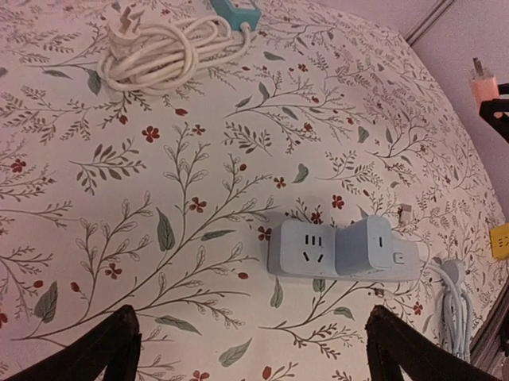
How far past the fingertips, in the pointing direction, is the floral table cover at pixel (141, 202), in centimeters? -> ~12.0 centimetres.
Is the teal power strip higher or lower than the gripper's aim point in the wrist camera, and by what distance, in centimeters? -> Up 16.2 centimetres.
How far past the fingertips, in the pointing direction, is the teal power strip, in centimeters? -> ~32.2 centimetres.
left or right to line up w/ the floral table cover? -> Left.
